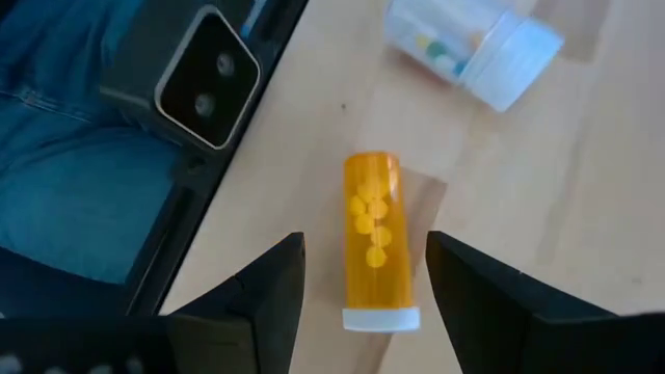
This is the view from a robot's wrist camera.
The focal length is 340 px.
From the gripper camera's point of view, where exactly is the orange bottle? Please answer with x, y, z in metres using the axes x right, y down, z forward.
(0.014, 0.041, 0.113)
